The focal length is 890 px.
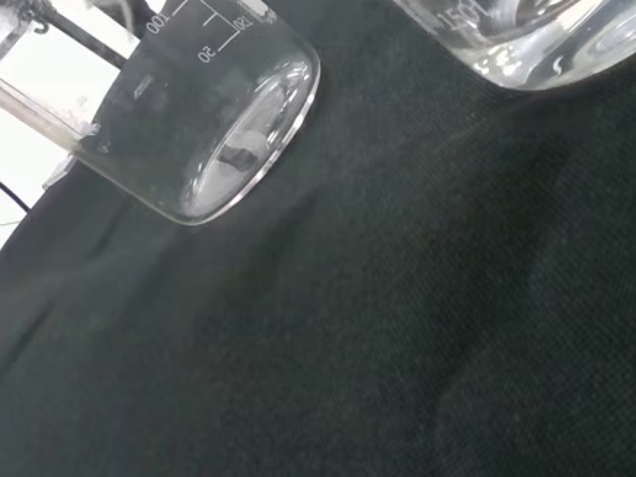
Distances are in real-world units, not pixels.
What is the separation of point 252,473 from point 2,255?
406mm

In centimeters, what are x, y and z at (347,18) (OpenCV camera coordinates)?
(0.8, -6.1, 24.5)

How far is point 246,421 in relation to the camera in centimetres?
15.0

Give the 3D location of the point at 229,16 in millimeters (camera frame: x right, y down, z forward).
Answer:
(-23, -57, 226)

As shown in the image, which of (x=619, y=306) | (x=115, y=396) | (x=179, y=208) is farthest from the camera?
(x=179, y=208)

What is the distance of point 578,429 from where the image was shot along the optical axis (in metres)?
0.091

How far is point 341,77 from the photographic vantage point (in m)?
0.219

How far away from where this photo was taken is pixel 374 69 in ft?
0.667

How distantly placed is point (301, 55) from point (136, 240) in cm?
8.7

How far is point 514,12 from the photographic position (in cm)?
12.5

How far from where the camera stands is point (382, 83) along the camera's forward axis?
0.194 m

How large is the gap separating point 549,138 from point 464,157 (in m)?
0.019

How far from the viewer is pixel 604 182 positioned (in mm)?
111

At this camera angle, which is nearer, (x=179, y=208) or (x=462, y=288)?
(x=462, y=288)

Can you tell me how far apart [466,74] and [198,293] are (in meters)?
0.082

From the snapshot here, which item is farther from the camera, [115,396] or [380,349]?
[115,396]

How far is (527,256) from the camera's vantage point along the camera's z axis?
115 millimetres

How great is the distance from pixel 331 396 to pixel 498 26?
0.059 m

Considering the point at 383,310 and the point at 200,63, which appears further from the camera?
the point at 200,63

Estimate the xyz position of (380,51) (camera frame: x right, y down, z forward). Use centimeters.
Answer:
(1.5, -4.4, 20.7)

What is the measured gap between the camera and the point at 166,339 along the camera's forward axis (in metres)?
0.205

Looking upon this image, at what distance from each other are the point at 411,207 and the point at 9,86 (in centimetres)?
11.2

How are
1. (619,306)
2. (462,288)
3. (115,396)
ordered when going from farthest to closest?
(115,396)
(462,288)
(619,306)
